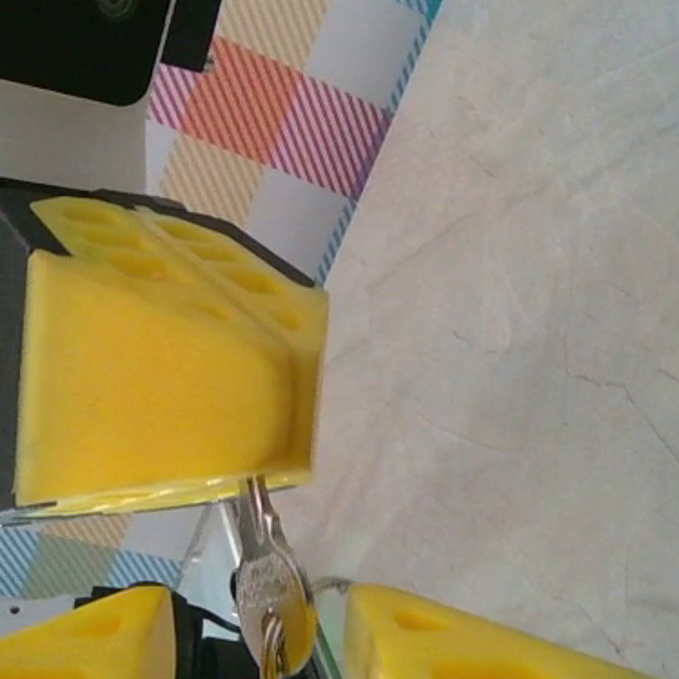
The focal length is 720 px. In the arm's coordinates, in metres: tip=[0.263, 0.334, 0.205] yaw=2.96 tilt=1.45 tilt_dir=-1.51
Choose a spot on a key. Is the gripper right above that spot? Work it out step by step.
Key: pixel (258, 554)
Spot straight below the gripper: right of the image
Offset right in the image ≈ 0.006 m (as if seen from straight overhead; perspective puts the point's pixel left of the landing spot)
Offset up in the image ≈ 0.005 m
Image right, in the arm's axes = (cos(yaw), sin(yaw)) = (cos(2.96), sin(2.96)) = (-0.984, 0.181)
Image up, in the arm's axes = (-sin(yaw), cos(yaw)) = (-0.181, -0.984)
Move = offset right × image right + offset up × image up = 0.006 × (-0.984, 0.181) + 0.005 × (-0.181, -0.984) = (-0.007, -0.004) m
Target = tip + move = (0.263, 0.334) + (-0.007, -0.004) = (0.256, 0.330) m
Distance to move = √((-0.007)² + (-0.004)²) = 0.008 m
Lined up (within 0.02 m)? 0.008 < 0.02, so yes
